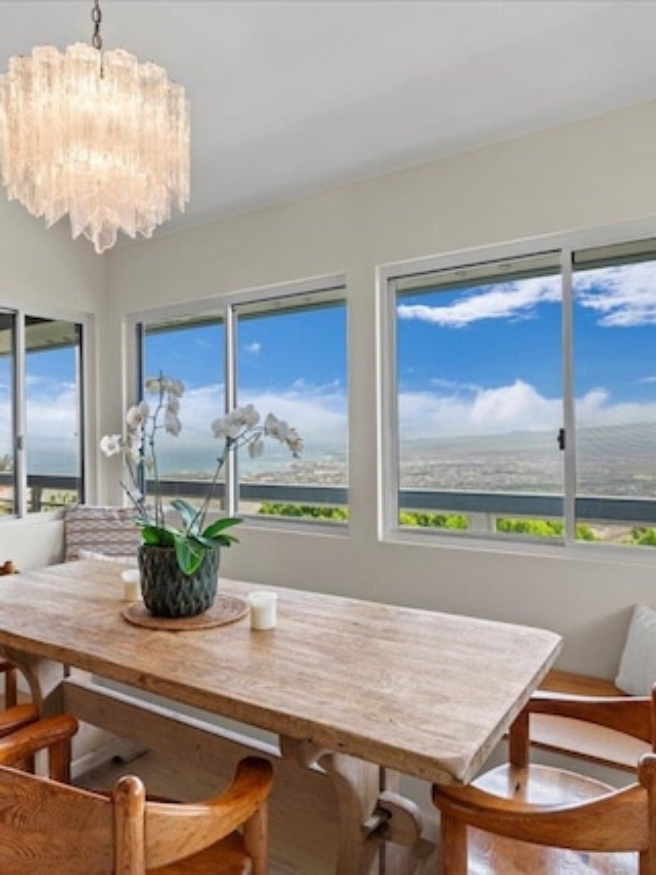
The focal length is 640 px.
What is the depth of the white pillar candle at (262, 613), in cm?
176.0
